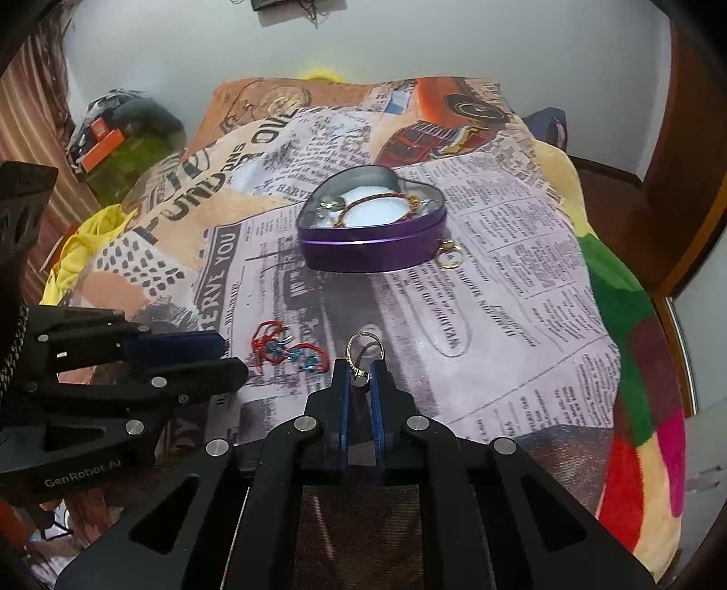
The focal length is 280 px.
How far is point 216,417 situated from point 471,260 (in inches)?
6.90

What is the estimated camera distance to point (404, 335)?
5.38 inches

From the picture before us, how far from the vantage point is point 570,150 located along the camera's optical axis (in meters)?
1.108

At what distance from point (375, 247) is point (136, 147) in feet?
5.673

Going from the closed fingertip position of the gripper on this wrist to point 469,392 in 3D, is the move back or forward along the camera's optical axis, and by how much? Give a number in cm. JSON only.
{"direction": "back", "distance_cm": 1.8}

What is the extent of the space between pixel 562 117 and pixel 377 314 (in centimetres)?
139.7

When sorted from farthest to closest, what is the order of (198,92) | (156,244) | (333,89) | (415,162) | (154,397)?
(198,92) → (333,89) → (415,162) → (156,244) → (154,397)

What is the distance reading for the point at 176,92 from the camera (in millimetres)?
1021

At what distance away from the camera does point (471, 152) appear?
271 mm

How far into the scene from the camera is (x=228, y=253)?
223 mm

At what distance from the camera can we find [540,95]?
0.885 m

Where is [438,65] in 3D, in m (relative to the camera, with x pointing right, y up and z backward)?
(0.386, 1.085, -0.914)

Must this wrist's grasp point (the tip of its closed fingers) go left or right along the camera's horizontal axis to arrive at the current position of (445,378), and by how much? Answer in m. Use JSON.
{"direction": "right", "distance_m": 0.040}

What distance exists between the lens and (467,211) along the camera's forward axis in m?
0.203

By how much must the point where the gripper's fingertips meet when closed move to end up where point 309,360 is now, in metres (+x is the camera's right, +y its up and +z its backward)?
(-0.024, 0.006, -0.011)

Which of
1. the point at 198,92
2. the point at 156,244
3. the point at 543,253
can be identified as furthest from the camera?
the point at 198,92

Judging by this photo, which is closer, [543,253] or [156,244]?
[543,253]

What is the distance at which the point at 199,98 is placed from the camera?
3.551 ft

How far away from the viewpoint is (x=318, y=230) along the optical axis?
6.49 inches

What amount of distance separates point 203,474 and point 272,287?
0.457 ft

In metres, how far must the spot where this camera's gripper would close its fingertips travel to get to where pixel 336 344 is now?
0.023

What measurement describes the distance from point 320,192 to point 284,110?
0.440 m

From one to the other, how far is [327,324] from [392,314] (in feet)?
0.118

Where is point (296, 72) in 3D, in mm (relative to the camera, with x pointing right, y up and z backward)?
(-282, 1103, -1008)

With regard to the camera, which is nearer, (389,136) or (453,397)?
(453,397)

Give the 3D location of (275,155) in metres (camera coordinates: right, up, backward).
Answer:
(-0.091, 0.165, -0.281)
